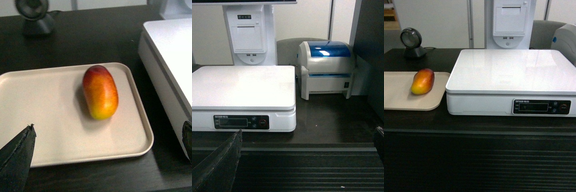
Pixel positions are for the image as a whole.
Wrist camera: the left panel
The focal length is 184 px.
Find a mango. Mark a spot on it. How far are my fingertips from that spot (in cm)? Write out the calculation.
Where the fingertips would meet: pixel (107, 128), depth ≈ 10.0 cm
Mango: pixel (100, 91), depth ≈ 31.1 cm
Forward = object depth - fingertip depth = 31.1 - 10.0 = 21.1 cm
Right of the fingertips ≈ 0.6 cm
Down from the fingertips ≈ -1.4 cm
Distance = √(forward² + right² + down²) = √(21.1² + 0.6² + (-1.4)²) = 21.2 cm
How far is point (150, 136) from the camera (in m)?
0.297
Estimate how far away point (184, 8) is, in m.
0.463
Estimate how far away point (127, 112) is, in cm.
34.2
